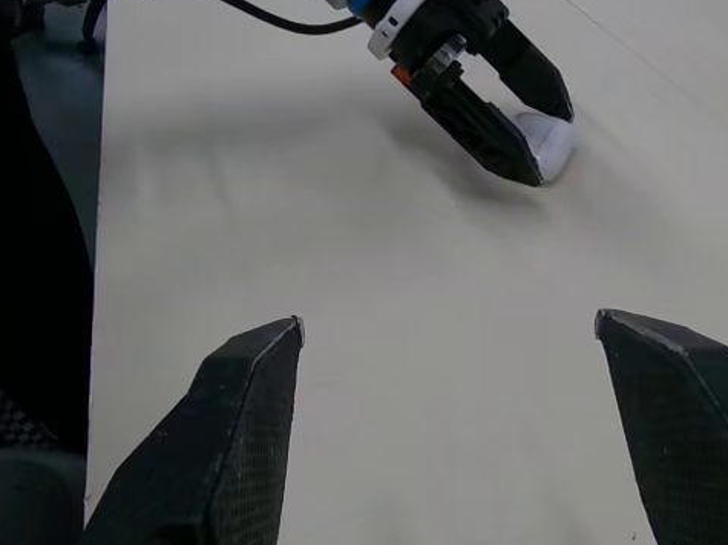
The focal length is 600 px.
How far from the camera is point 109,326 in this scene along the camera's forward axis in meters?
0.295

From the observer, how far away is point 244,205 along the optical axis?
0.342 m

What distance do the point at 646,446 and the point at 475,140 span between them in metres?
0.261

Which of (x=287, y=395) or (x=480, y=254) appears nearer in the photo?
(x=287, y=395)

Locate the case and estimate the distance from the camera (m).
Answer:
[557,144], 0.338 m

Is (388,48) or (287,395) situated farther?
(388,48)

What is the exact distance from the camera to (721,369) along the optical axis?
2.70 inches

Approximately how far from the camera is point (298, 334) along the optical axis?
0.329ft

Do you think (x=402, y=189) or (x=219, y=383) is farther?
(x=402, y=189)

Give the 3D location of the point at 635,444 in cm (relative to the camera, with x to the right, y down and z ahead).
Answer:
(4.1, 2.6, 8.8)

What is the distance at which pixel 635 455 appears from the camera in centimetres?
8.8

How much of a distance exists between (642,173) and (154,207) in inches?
10.95

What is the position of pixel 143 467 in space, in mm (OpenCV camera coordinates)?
(-23, 21, 64)

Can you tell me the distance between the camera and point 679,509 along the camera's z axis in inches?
2.87

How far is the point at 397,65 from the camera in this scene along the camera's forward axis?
0.317 metres

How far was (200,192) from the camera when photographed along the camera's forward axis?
0.355 meters

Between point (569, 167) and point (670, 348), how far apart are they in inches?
11.06

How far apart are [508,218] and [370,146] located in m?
0.101
